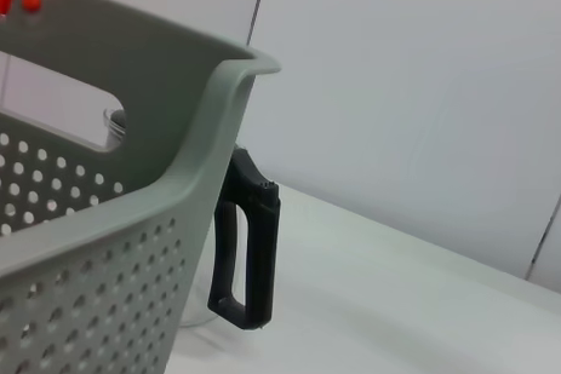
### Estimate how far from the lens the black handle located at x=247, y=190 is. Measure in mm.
434

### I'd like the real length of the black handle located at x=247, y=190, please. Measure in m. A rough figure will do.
0.10

